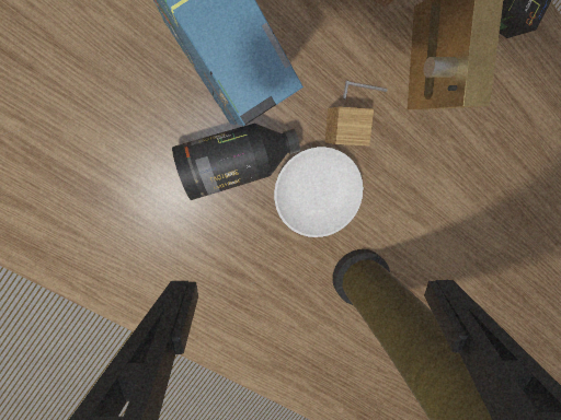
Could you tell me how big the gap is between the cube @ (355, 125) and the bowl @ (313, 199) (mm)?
6 millimetres
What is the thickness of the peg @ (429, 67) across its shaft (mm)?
21 millimetres
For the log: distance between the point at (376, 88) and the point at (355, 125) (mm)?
79 millimetres
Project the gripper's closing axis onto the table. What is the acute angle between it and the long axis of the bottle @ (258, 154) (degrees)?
16°
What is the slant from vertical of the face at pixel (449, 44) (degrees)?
0°
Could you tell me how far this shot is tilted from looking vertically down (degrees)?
18°
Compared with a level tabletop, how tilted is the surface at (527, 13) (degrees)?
1°
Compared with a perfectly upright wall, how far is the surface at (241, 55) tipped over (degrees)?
90°
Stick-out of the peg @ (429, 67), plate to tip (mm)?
29 millimetres
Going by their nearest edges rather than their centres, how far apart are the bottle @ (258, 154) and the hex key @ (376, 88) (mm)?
90 millimetres
